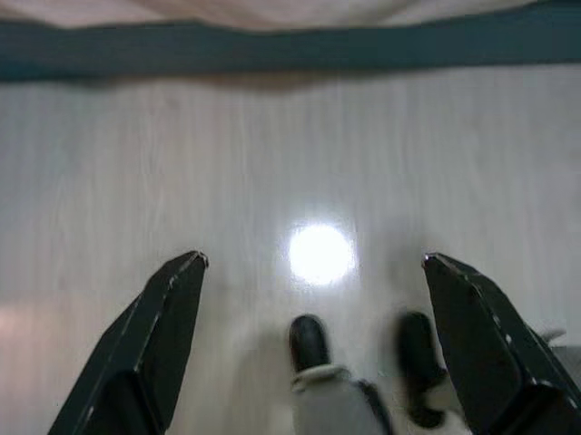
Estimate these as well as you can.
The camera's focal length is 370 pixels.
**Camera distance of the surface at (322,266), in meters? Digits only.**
0.688

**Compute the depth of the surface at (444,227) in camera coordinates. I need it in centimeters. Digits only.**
70.9

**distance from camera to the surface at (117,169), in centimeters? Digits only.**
70.3

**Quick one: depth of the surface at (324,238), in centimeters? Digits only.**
69.7

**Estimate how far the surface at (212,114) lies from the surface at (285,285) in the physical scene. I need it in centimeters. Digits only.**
35.9

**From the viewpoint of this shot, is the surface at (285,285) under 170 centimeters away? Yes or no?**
yes

